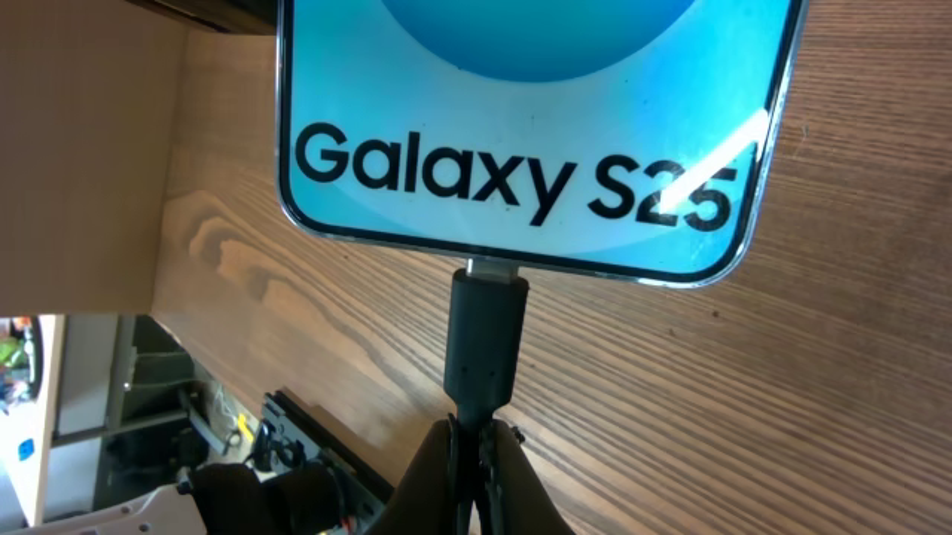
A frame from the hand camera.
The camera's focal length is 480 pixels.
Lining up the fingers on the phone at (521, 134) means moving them 0.7cm right and 6.0cm up.
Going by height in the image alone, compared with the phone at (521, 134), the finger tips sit lower.
